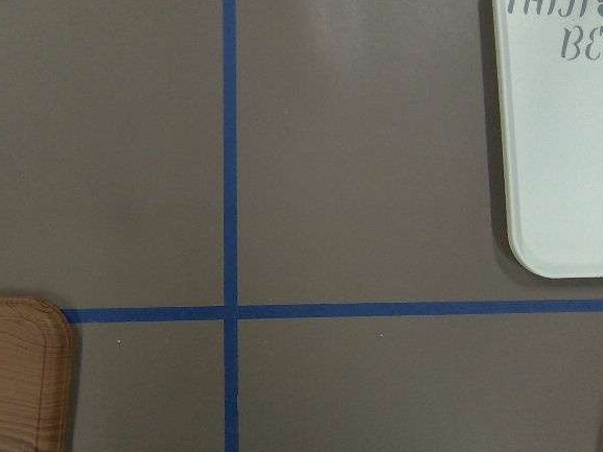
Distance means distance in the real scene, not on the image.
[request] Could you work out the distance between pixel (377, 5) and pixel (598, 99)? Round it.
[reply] approximately 0.20 m
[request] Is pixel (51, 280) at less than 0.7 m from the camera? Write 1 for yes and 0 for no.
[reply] 1
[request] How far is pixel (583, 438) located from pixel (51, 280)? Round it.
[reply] approximately 0.42 m
